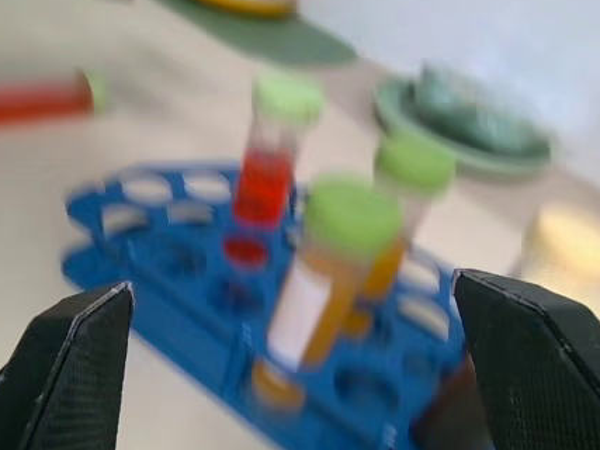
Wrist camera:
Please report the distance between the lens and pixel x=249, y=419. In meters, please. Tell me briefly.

About 0.247 m.

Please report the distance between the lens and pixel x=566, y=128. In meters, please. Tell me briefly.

About 0.638 m.

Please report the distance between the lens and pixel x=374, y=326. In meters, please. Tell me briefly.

About 0.267 m.

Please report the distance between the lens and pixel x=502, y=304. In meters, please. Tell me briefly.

About 0.087 m.

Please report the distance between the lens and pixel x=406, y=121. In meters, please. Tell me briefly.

About 0.584 m.

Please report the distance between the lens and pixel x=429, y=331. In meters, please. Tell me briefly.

About 0.278 m.

